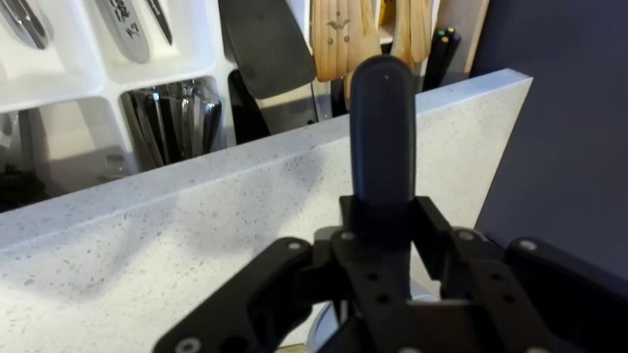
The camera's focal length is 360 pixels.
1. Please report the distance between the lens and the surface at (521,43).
420 millimeters.
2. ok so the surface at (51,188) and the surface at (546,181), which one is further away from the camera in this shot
The surface at (546,181).
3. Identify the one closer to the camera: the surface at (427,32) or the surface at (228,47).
The surface at (228,47).
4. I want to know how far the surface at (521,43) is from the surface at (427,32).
108 millimeters.
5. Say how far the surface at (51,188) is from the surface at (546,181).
554 millimeters.
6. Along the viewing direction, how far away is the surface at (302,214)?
336 millimeters.
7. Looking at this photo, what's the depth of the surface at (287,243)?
118 millimeters.
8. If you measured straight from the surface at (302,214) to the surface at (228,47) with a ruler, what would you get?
169 millimeters.
